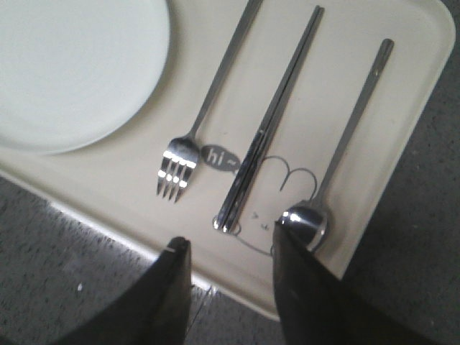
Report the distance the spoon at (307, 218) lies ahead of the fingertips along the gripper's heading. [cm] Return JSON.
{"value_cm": 11.9}

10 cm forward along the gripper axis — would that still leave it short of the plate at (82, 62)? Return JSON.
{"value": true}

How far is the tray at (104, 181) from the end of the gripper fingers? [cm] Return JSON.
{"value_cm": 17.9}

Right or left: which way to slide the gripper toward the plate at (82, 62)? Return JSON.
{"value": "left"}

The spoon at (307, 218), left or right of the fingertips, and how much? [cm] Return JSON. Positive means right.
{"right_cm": 5.1}

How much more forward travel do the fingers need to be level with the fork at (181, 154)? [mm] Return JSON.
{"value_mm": 145}

